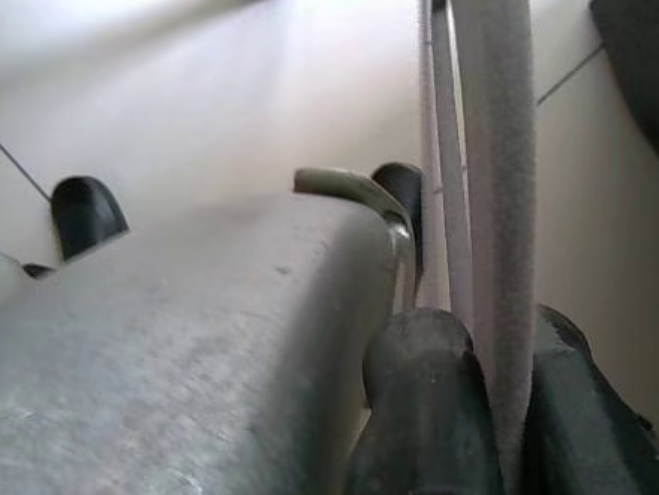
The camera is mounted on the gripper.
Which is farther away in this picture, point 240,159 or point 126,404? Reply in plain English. Point 240,159.
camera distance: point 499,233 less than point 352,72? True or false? true
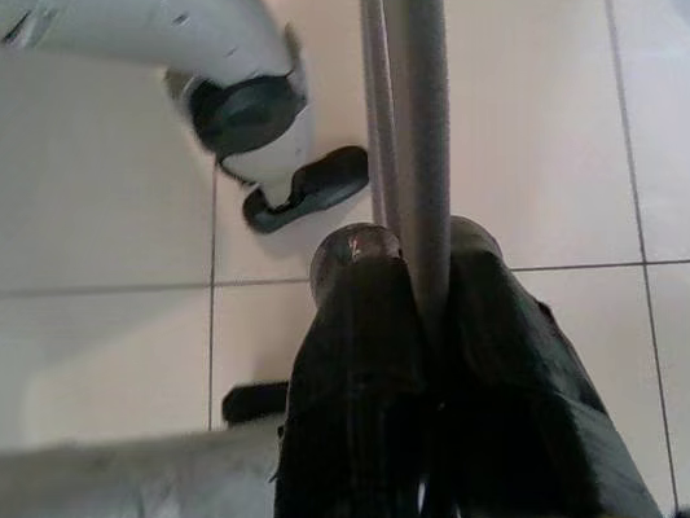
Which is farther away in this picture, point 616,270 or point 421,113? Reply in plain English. Point 616,270.
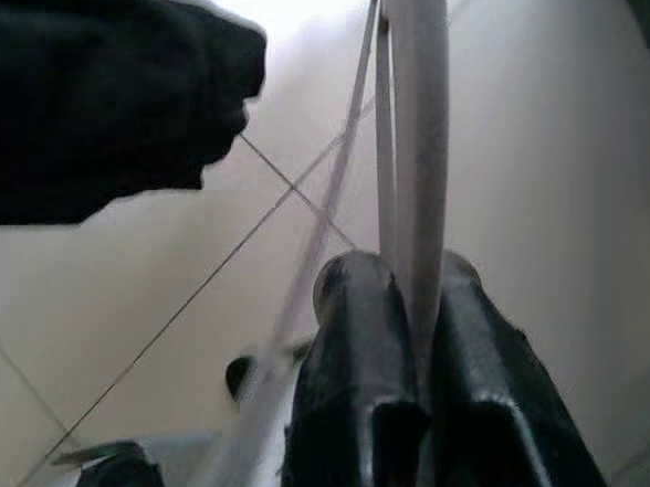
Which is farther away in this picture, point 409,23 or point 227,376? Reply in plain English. Point 227,376.
